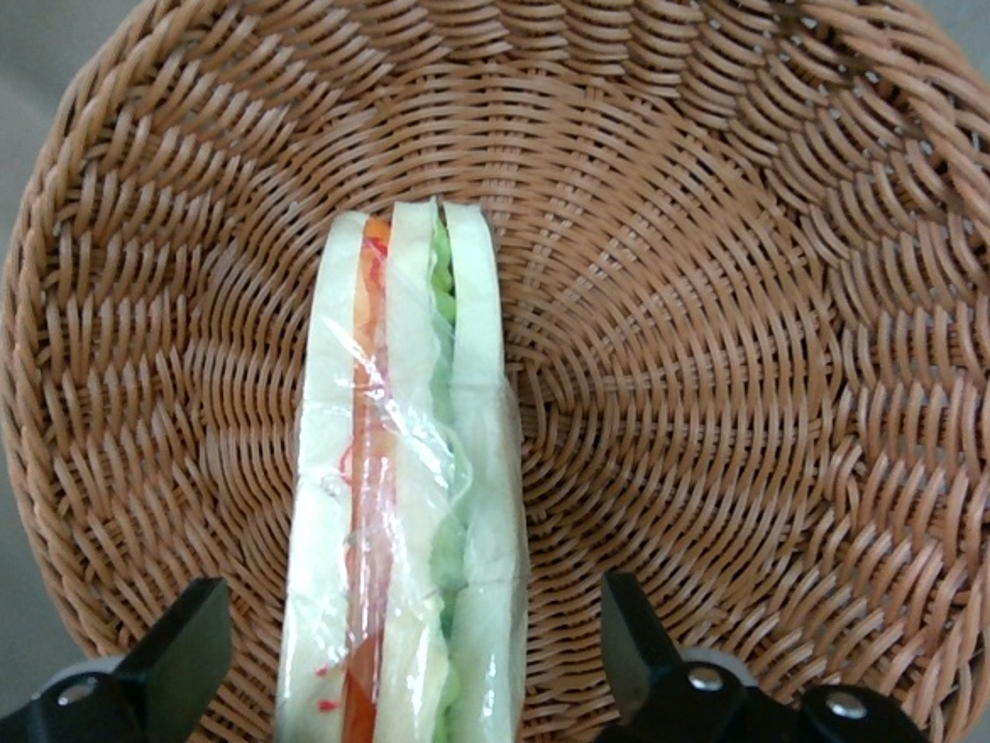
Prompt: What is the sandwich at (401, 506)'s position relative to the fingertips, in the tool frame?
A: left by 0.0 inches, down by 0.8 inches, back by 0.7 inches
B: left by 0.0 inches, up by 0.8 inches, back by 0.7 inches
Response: B

